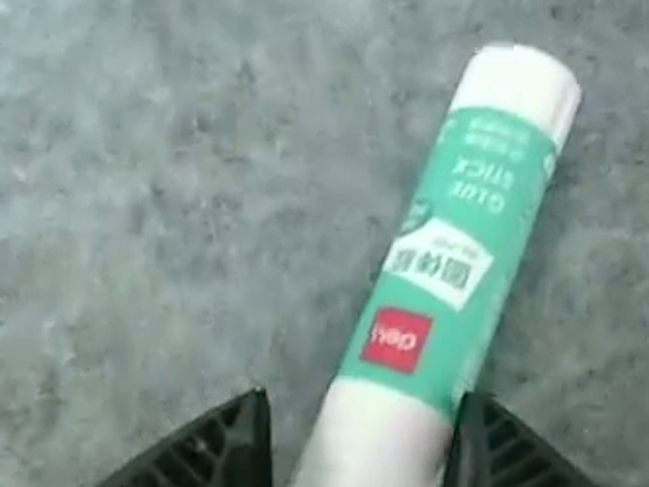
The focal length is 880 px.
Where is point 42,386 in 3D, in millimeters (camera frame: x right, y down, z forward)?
(-44, 22, 138)

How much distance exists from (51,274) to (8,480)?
0.106 ft

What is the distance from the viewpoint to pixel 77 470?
5.28 inches

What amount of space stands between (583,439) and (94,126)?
0.096 metres

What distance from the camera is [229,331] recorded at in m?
0.142

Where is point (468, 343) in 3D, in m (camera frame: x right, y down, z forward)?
(0.022, 0.015, 0.133)

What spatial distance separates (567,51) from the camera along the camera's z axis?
6.41 inches

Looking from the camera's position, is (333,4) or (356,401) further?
(333,4)

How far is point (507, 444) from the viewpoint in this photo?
11.2 centimetres

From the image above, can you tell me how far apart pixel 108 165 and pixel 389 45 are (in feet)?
0.178

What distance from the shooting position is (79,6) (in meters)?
0.158

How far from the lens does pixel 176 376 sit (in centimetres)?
14.0

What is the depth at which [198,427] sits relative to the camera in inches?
4.50

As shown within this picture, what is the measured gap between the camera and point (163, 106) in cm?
15.4

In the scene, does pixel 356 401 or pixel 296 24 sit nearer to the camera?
pixel 356 401

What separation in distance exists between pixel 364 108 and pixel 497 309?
1.73 inches

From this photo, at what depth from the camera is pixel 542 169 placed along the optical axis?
0.143 meters

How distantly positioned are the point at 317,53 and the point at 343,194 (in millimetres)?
27

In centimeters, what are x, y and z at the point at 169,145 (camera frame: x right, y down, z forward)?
(-2.7, -1.7, 15.2)

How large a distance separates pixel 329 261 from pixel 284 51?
4.0cm
